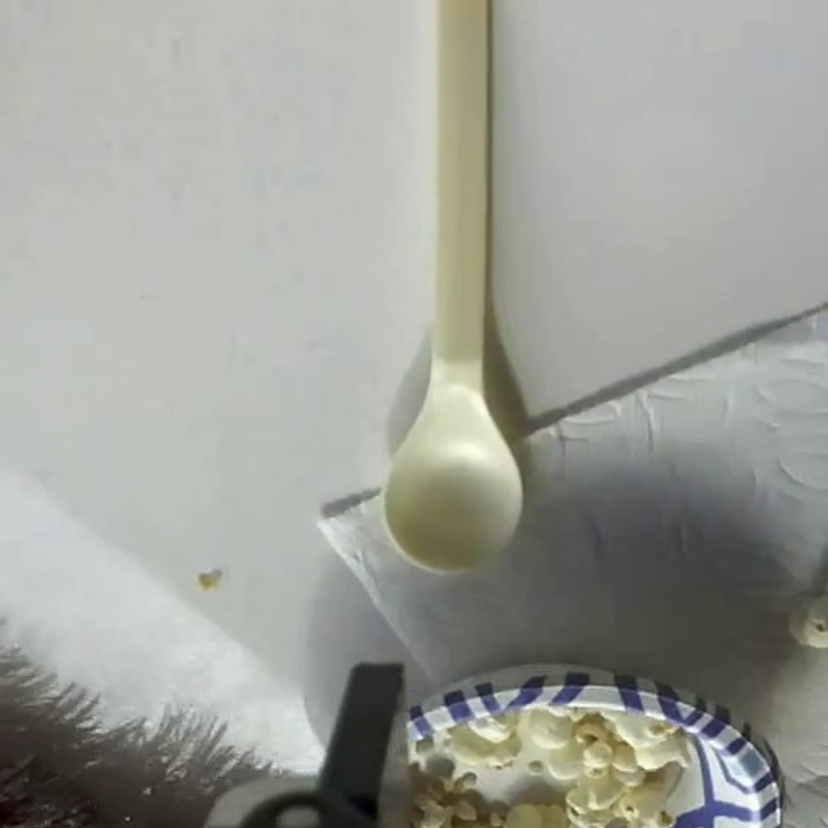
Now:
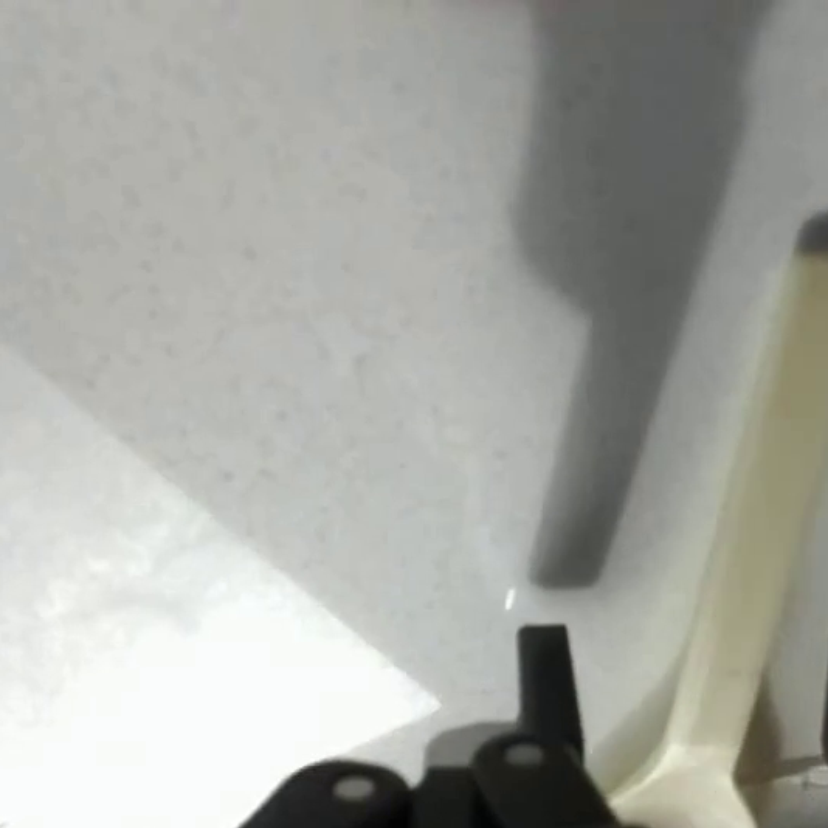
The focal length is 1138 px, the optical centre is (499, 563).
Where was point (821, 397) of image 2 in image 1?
[461, 53]
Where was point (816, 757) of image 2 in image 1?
[563, 412]
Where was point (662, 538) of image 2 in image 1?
[399, 190]
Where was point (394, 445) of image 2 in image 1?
[210, 114]
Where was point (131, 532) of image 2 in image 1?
[53, 198]
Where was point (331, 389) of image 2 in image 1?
[164, 70]
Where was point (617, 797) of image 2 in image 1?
[414, 429]
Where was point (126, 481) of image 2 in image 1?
[46, 152]
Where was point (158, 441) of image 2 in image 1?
[64, 117]
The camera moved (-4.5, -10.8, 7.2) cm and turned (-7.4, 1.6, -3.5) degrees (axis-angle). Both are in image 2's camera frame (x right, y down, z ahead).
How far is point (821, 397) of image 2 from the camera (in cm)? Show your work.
Match in image 1: (461, 53)
Lens distortion: small
With the camera's turn undone = (461, 53) rotated by (7.4, -1.6, 3.5) degrees = (463, -139)
Disparity in y = -139 - 397 = -536 px
Pixels from centre = -139 - 563 = -702 px
Depth = (focal length × move down - pixels from centre × move ahead) / disparity = (1138 × (-10.8) - (-702) × 7.2) / (-536) = (-12290.4 - (-5054.4)) / (-536) = -7236 / (-536) = 13.5 cm
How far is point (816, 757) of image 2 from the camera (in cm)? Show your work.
Match in image 1: (563, 412)
Lens distortion: small
With the camera's turn undone = (563, 412) rotated by (7.4, -1.6, 3.5) degrees = (546, 263)
Disparity in y = 263 - 757 = -494 px
Pixels from centre = 263 - 563 = -300 px
Depth = (focal length × move down - pixels from centre × move ahead) / disparity = (1138 × (-10.8) - (-300) × 7.2) / (-494) = (-12290.4 - (-2160)) / (-494) = -10130.4 / (-494) = 20.5 cm
